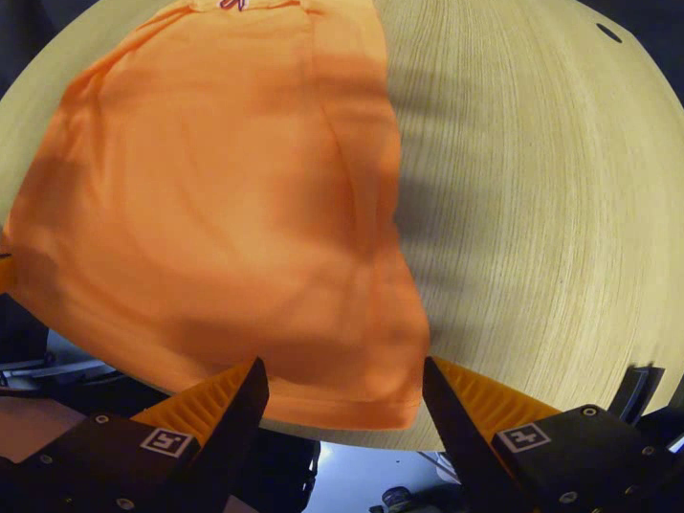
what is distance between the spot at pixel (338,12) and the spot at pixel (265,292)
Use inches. 10.1
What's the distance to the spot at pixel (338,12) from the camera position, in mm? 180
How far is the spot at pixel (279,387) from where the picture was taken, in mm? 152
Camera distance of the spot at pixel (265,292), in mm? 152
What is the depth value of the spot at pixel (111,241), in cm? 15.5
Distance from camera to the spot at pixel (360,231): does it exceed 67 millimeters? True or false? True.
